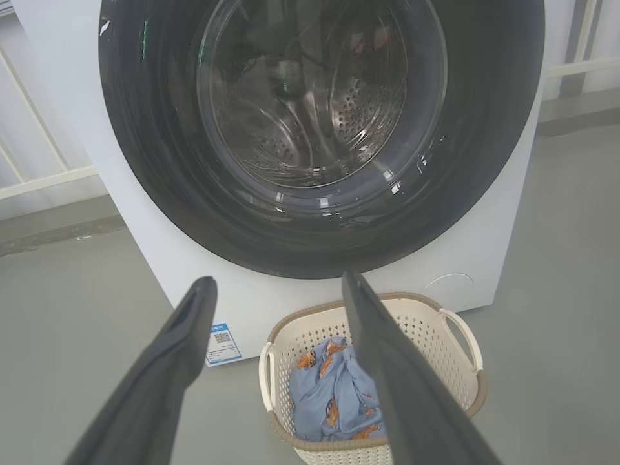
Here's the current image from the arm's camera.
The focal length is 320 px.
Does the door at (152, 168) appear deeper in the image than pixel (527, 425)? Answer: No
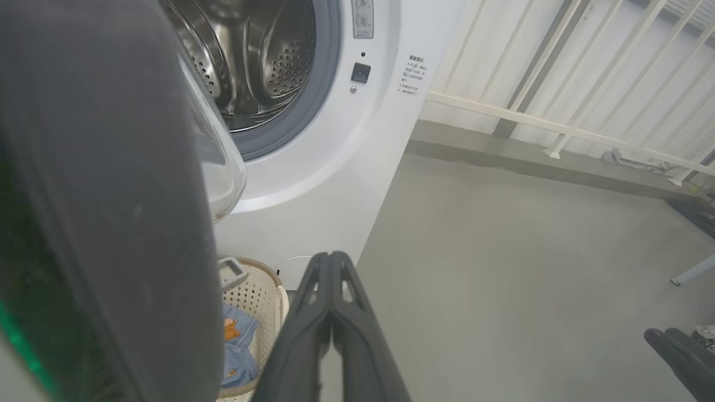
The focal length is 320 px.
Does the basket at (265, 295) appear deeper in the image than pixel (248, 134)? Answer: Yes
